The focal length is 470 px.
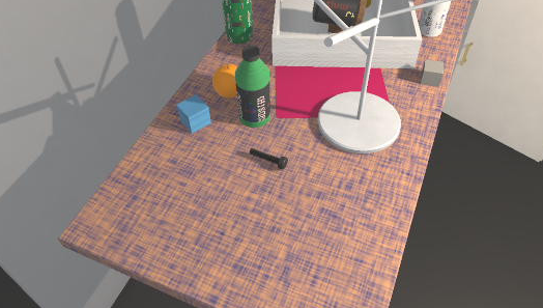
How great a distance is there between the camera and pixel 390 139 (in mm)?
858

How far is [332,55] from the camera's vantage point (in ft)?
3.237

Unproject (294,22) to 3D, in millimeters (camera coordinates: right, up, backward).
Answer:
(55, 314, -1113)

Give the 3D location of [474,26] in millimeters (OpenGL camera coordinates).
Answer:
(769, 486, -1807)

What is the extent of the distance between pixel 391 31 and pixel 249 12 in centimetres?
33.0

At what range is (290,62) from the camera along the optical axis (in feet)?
3.307

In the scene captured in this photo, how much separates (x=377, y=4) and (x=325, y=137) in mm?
264

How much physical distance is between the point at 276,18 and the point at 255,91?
0.832 ft

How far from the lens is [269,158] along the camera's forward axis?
83.4 centimetres

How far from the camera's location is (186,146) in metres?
0.875

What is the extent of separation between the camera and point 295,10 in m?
1.144

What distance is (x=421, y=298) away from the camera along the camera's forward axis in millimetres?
1620

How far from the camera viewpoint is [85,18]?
3.523 ft
